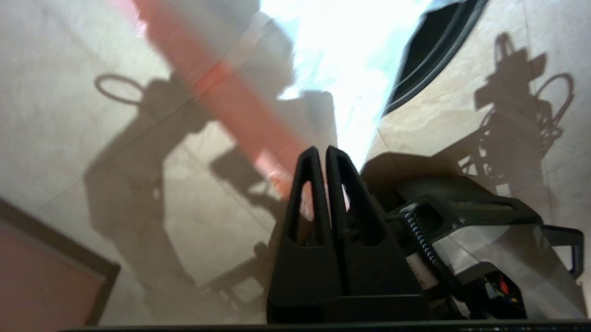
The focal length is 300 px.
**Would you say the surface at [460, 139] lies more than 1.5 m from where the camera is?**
No

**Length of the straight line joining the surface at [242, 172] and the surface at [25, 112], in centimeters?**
Just about 33.4 cm.

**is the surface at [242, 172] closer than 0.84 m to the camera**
Yes

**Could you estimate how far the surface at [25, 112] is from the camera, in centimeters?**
Depth: 44.7 cm.

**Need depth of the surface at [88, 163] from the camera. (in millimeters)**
About 504 mm.

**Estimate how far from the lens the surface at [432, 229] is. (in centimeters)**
It's about 38.6 cm away.

